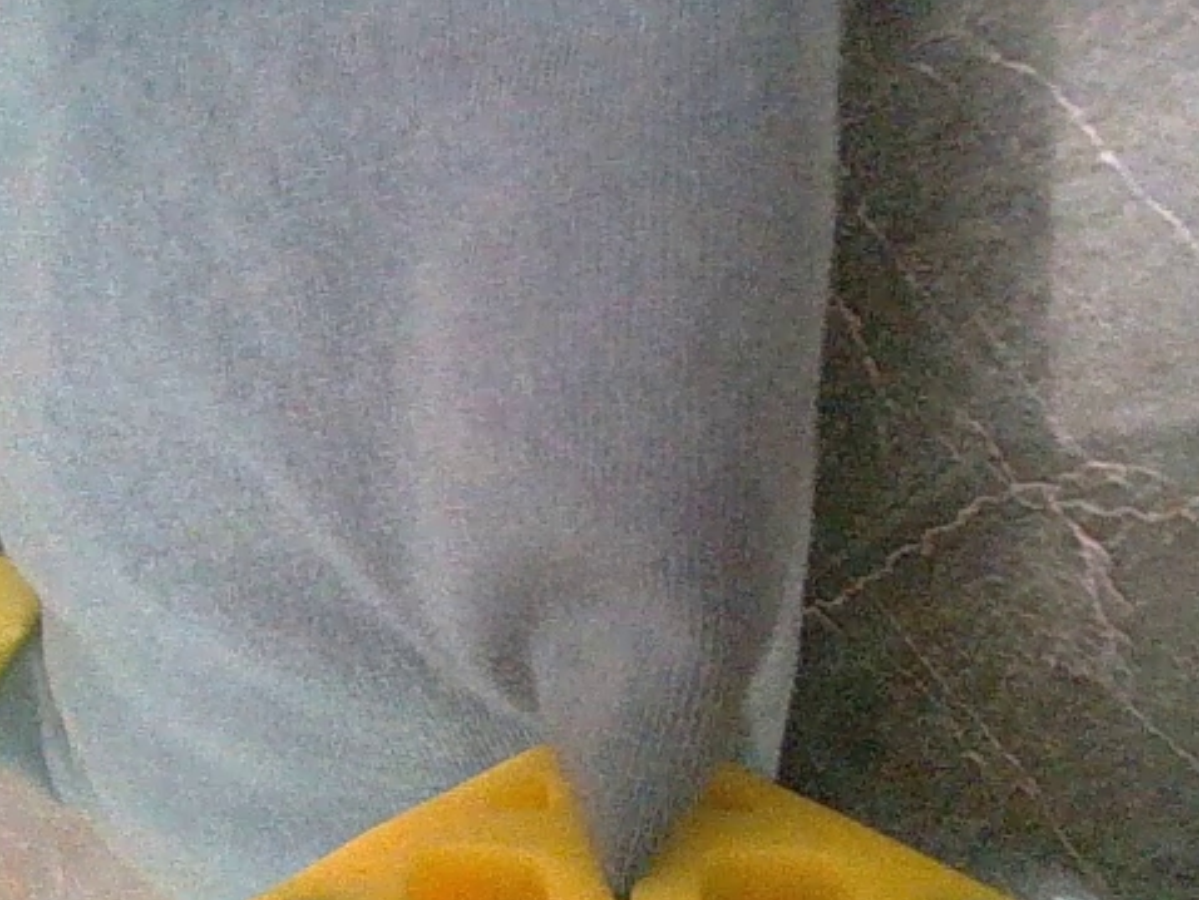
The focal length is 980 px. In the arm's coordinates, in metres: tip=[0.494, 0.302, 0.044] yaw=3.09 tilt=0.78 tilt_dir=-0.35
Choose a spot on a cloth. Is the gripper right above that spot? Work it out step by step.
Cloth: pixel (332, 209)
Spot straight below the gripper: (747, 723)
Gap right in the image ≈ -0.048 m
Gap up in the image ≈ 0.055 m
Image right, in the arm's axes = (cos(yaw), sin(yaw)) = (cos(3.09), sin(3.09)) = (-0.999, 0.052)
Image up, in the arm's axes = (-sin(yaw), cos(yaw)) = (-0.052, -0.999)
Move = gap right * image right + gap up * image up = -0.048 * (-0.999, 0.052) + 0.055 * (-0.052, -0.999) = (0.045, -0.057) m
New position = tip + move = (0.494, 0.302) + (0.045, -0.057) = (0.539, 0.245) m
Distance to move = sqrt(0.045^2 + (-0.057)^2) = 0.073 m
Lined up (within 0.02 m)? 0.073 >= 0.02, so no
